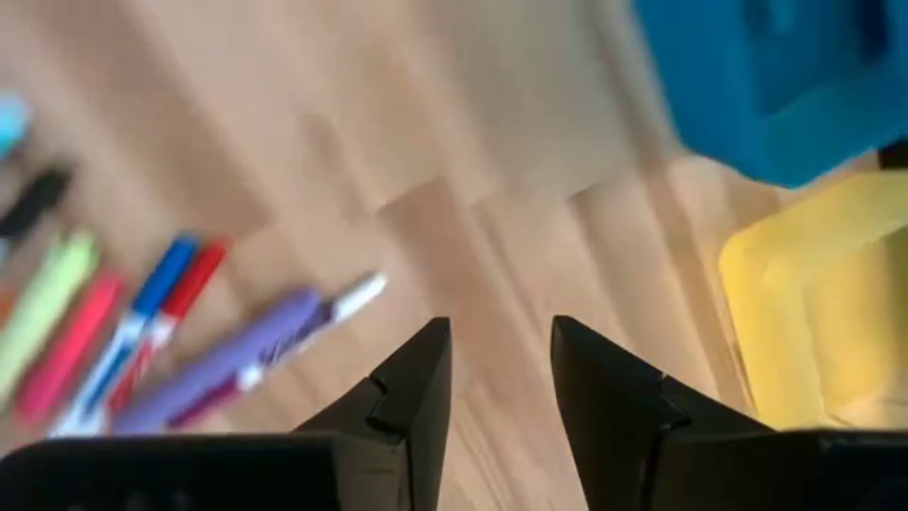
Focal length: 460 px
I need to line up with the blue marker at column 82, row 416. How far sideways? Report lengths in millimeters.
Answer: Left: 205mm.
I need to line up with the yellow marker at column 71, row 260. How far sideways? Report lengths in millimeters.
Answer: Left: 187mm.
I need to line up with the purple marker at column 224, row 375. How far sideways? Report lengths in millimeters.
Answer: Left: 132mm.
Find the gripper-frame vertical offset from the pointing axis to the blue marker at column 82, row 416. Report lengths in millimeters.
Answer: Down: 104mm.
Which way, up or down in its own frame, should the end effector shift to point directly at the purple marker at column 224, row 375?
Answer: Down.
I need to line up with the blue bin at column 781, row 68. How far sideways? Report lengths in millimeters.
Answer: Right: 168mm.
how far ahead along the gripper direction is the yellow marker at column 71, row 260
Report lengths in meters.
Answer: Approx. 0.097m.
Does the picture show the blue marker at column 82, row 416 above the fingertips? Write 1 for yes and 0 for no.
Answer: 0.
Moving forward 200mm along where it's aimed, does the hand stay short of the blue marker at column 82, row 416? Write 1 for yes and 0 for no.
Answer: 0
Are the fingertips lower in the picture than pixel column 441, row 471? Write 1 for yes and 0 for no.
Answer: 0.
